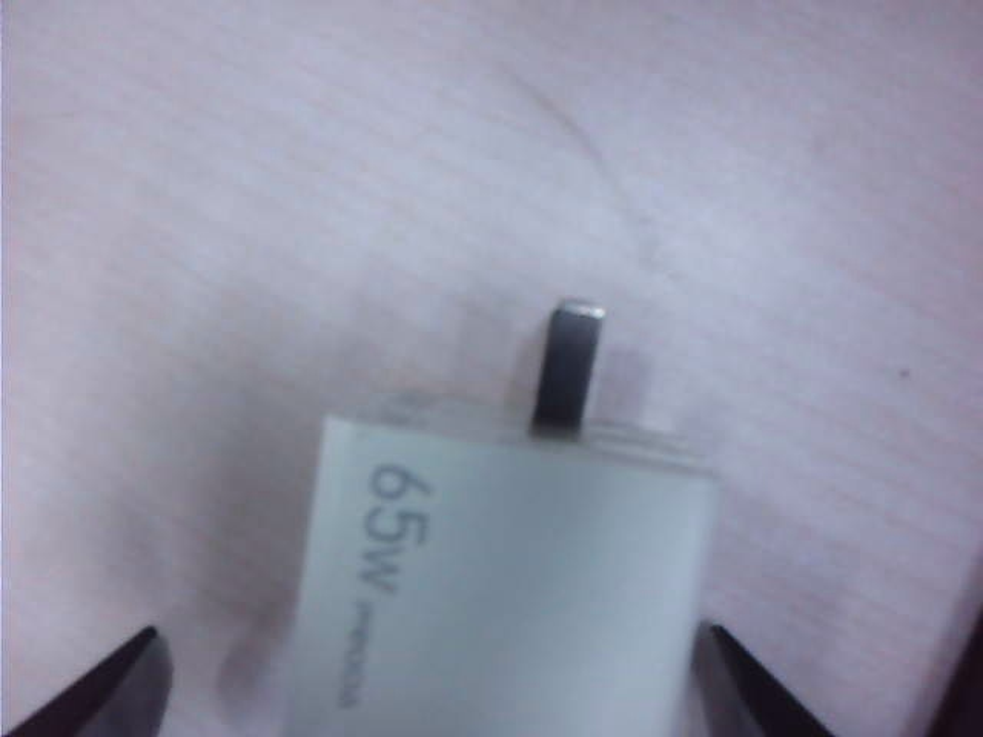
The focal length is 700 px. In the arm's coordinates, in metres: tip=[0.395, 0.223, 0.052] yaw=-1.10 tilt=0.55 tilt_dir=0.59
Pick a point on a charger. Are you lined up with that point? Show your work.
Charger: pixel (509, 584)
Spot straight below the gripper: (435, 638)
Offset right in the picture ≈ 0.012 m
Offset up in the picture ≈ 0.016 m
Picture right, in the arm's axes = (cos(yaw), sin(yaw)) = (cos(-1.10), sin(-1.10)) = (0.454, -0.891)
Picture up, in the arm's axes = (-sin(yaw), cos(yaw)) = (0.891, 0.454)
Move = offset right × picture right + offset up × picture up = 0.012 × (0.454, -0.891) + 0.016 × (0.891, 0.454) = (0.020, -0.003) m
New position = tip + move = (0.395, 0.223) + (0.020, -0.003) = (0.415, 0.220) m
Length of the move = √(0.020² + (-0.003)²) = 0.02022 m
Lined up (within 0.02 m)? 0.02022 ≥ 0.02, so no
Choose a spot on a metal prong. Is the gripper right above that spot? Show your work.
Metal prong: pixel (569, 363)
Spot straight below the gripper: (435, 638)
Offset right in the picture ≈ 0.018 m
Offset up in the picture ≈ 0.038 m
Picture right, in the arm's axes = (cos(yaw), sin(yaw)) = (cos(-1.10), sin(-1.10)) = (0.454, -0.891)
Picture up, in the arm's axes = (-sin(yaw), cos(yaw)) = (0.891, 0.454)
Move = offset right × picture right + offset up × picture up = 0.018 × (0.454, -0.891) + 0.038 × (0.891, 0.454) = (0.042, 0.001) m
New position = tip + move = (0.395, 0.223) + (0.042, 0.001) = (0.437, 0.224) m
Length of the move = √(0.042² + 0.001²) = 0.042 m
Lined up (within 0.02 m)? 0.042 ≥ 0.02, so no
